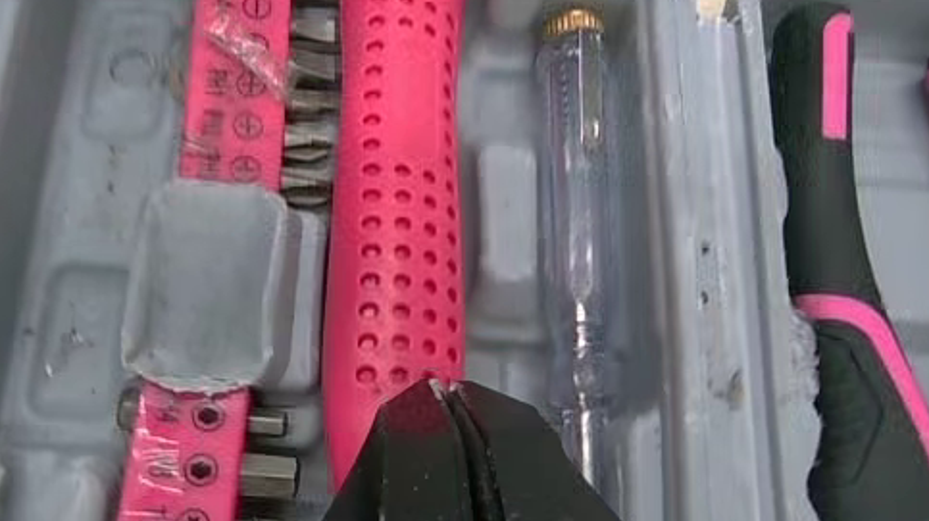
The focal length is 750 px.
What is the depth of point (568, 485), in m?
0.070
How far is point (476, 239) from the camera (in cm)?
12.4
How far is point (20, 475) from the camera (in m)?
0.105
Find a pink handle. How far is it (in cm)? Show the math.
Location: (399, 187)
Edges: (333, 211), (460, 211)
Size in pixels = 460 - 333 = 127 px
True size ~ 2.0 cm
Depth = focal length * true size / size in pixels = 750 * 2.0 / 127 = 11.8 cm
